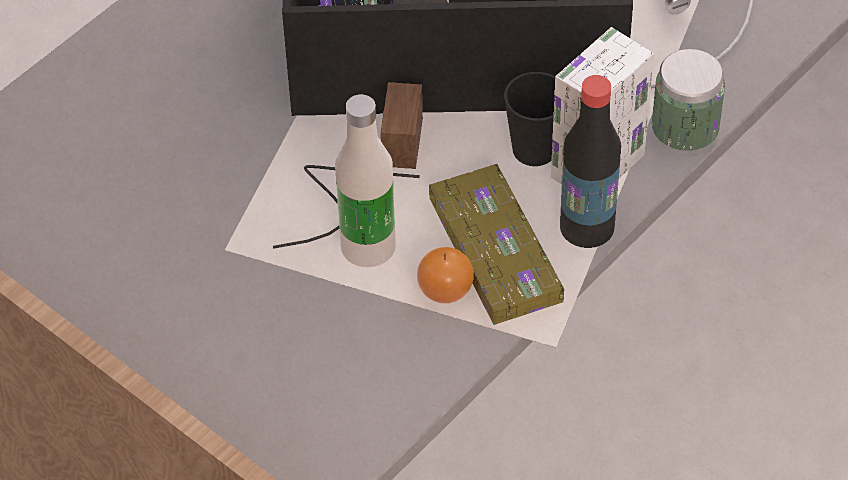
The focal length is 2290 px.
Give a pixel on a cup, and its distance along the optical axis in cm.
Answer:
(531,117), 257.3 cm

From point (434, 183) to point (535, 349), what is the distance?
108.2 cm

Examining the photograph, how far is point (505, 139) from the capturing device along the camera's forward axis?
258.9 cm

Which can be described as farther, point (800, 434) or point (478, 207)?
point (800, 434)

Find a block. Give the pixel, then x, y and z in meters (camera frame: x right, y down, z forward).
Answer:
(402,123), at (-0.024, -0.128, 2.527)

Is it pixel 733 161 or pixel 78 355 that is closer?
pixel 78 355

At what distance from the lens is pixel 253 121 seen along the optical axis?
8.570ft

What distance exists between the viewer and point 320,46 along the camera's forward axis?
2.525m

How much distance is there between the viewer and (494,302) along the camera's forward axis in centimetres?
241.8

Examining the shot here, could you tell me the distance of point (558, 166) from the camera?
8.292ft

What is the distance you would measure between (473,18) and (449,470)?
1104 mm

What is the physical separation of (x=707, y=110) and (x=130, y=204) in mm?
645

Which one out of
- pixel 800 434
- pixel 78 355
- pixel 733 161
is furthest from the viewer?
pixel 733 161

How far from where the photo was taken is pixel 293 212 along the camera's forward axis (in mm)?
2529

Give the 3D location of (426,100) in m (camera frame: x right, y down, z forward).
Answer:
(0.003, -0.158, 2.599)

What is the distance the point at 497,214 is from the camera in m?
2.490

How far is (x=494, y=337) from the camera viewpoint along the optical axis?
2423mm

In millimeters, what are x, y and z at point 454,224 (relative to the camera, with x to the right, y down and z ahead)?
(33, -17, 2483)

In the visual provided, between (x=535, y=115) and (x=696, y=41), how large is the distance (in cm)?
23.9
